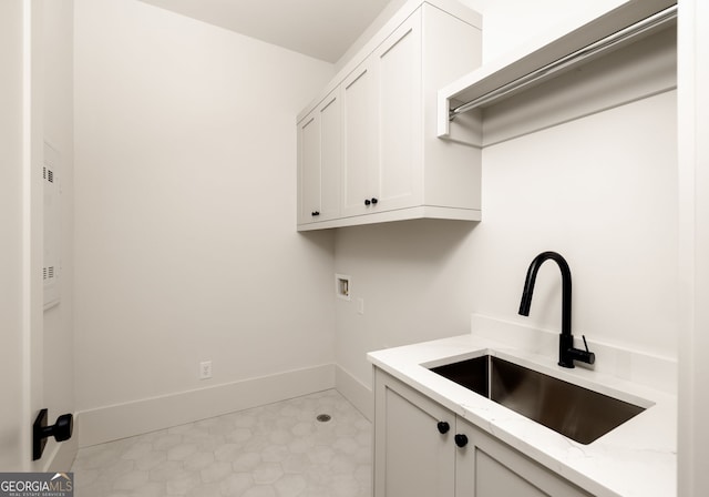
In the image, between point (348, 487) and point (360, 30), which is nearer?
point (348, 487)

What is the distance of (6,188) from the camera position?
1.77 ft

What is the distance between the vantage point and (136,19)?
2174 mm

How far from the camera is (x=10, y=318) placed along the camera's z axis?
0.56 metres

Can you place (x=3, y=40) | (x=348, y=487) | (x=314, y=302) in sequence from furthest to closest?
(x=314, y=302) → (x=348, y=487) → (x=3, y=40)

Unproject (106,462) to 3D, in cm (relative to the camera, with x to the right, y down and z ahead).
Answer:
(-140, 120, 190)

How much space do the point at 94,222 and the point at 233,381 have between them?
141cm

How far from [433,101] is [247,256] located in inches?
68.7

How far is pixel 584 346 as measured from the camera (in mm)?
1145

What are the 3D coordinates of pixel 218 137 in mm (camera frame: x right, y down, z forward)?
(-982, -805, 2436)

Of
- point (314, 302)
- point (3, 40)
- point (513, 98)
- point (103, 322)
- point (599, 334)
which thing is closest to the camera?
point (3, 40)

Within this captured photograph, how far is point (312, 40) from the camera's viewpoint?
257 cm

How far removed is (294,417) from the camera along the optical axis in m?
2.37

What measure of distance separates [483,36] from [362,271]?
5.16 ft

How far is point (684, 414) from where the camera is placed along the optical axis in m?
0.45

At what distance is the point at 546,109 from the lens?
127 cm

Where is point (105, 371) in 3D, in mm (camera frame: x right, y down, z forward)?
(-1571, 773, 2127)

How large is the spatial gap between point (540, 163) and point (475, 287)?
60 centimetres

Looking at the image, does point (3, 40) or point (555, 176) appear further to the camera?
point (555, 176)

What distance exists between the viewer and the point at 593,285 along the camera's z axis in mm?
1148

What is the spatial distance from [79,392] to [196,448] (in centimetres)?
81

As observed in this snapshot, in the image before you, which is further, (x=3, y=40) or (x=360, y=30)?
(x=360, y=30)

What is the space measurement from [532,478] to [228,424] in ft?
6.94
